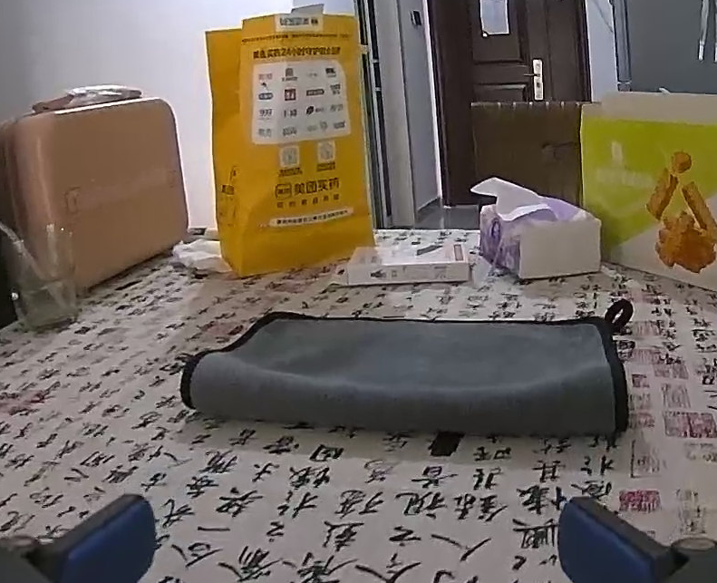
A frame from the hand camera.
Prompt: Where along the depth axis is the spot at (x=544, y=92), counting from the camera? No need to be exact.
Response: 482 centimetres

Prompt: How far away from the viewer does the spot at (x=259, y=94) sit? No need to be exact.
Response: 75 centimetres

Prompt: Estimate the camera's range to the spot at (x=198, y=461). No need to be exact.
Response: 40 centimetres

